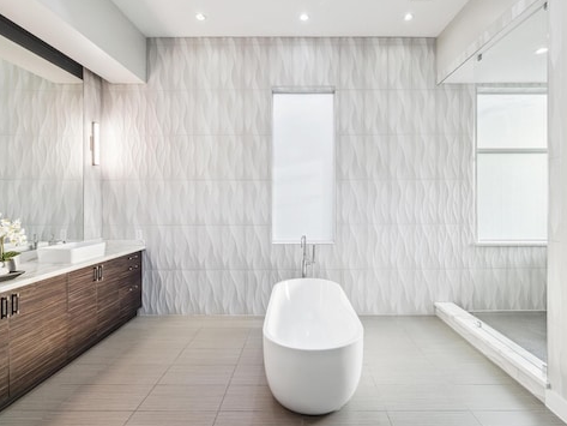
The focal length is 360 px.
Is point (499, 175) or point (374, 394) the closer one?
point (374, 394)

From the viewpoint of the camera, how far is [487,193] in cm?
436

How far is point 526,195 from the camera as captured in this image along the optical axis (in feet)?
14.3

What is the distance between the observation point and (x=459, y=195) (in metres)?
4.20

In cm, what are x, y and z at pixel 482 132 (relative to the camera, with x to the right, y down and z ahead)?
(245, -99, 433)

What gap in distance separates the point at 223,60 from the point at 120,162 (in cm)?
170

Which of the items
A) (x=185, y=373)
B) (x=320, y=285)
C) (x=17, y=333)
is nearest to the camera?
(x=17, y=333)

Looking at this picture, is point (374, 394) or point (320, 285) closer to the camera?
point (374, 394)

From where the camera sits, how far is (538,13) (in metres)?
2.58

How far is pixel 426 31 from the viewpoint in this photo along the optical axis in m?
4.02

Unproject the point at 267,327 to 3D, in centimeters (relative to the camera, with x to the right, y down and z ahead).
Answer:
(-11, 80, 256)

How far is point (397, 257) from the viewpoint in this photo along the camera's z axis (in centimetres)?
423

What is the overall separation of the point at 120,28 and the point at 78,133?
118 cm

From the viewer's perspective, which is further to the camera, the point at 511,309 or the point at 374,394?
the point at 511,309

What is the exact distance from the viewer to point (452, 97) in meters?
4.19

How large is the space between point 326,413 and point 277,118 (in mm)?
3223

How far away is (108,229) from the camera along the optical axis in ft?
14.4

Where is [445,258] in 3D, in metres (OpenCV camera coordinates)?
(1.92, 0.54, 4.20)

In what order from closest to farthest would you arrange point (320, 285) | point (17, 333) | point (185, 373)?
point (17, 333), point (185, 373), point (320, 285)

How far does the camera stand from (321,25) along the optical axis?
3.91 m

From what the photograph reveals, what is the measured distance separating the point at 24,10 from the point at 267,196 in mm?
2636

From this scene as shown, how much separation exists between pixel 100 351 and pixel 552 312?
369cm

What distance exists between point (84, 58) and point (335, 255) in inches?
130
